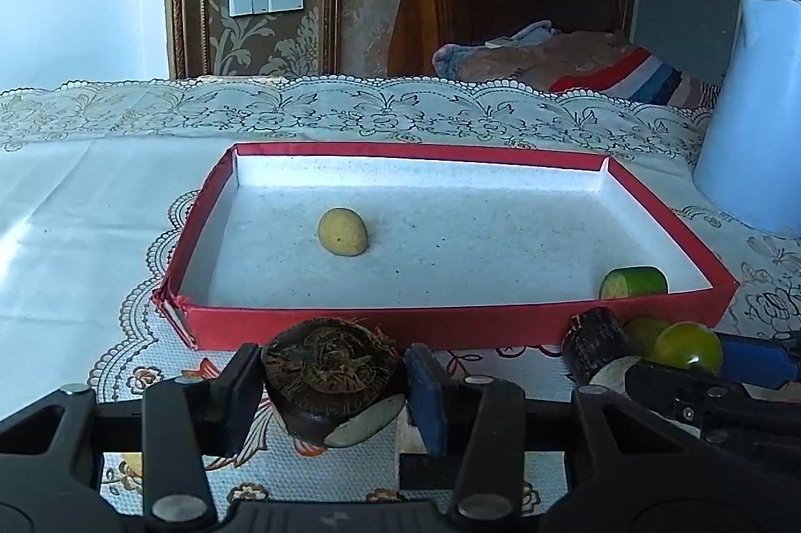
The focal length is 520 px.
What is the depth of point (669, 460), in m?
0.062
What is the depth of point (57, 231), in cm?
33.7
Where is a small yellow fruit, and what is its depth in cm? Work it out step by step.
Location: (343, 232)
Edge pixels: (317, 232), (368, 232)
Span in the image = 368 - 317 = 51 px
Actual span ≈ 3.1 cm
Distance from the camera = focal length × actual span / span in the image = 520 × 3.1 / 51 = 31.6 cm
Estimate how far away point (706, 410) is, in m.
0.126
